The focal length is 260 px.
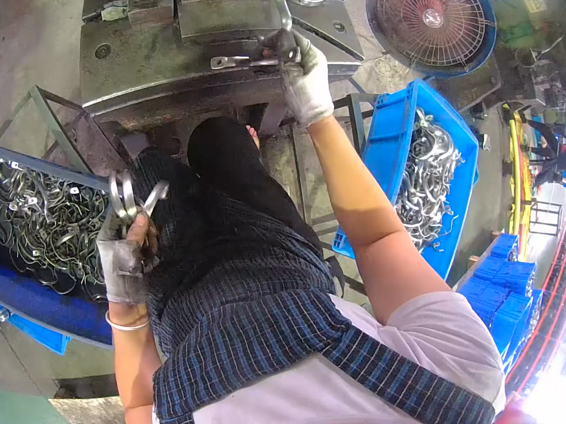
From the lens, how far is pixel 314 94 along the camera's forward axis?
0.264m

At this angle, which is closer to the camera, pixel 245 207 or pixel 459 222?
pixel 245 207

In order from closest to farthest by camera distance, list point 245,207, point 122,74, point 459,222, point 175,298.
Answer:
1. point 122,74
2. point 175,298
3. point 245,207
4. point 459,222

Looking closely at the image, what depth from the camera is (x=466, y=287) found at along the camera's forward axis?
1.450 metres

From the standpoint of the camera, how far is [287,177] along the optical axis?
114.5 cm

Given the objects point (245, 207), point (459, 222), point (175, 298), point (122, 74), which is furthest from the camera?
point (459, 222)

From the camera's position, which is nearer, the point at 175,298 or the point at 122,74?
the point at 122,74

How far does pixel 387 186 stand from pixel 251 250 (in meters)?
0.322

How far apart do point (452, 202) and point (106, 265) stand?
2.645ft

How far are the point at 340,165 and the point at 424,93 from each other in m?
0.489

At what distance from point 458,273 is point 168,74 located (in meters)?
2.153

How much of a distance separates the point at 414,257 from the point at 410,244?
22 millimetres

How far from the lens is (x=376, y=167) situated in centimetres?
58.4

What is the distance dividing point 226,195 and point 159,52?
0.289m

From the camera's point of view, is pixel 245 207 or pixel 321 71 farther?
pixel 245 207

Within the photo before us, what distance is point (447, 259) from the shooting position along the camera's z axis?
0.664m

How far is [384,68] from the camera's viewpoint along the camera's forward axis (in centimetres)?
127.8

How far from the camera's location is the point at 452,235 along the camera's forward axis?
0.637 meters

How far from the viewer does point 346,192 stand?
319mm

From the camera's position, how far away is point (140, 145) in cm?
68.5

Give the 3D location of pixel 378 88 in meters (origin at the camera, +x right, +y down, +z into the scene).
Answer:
(0.544, -0.682, 1.254)

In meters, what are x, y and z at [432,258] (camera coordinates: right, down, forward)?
(0.458, 0.145, 0.684)

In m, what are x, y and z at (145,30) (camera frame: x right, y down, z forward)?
(-0.179, -0.241, 0.242)
